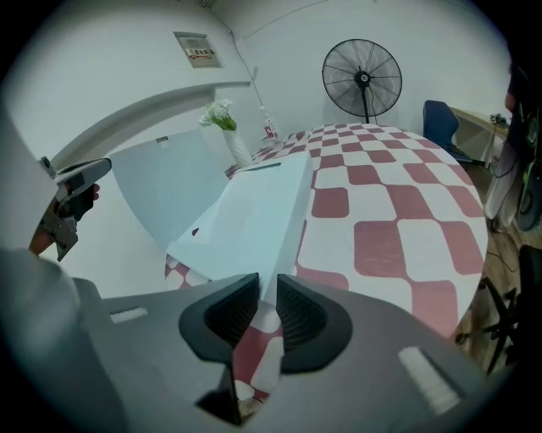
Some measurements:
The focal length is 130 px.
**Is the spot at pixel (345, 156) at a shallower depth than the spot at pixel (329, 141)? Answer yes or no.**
Yes.

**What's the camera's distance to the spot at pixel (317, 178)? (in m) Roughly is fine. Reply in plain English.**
Its depth is about 0.28 metres.

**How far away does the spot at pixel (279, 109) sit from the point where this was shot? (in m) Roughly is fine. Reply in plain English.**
It's 1.41 metres away.

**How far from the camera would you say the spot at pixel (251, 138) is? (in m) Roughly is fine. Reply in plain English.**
It's about 1.40 metres away.

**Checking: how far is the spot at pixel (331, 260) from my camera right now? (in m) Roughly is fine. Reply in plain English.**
It's 0.15 metres away.

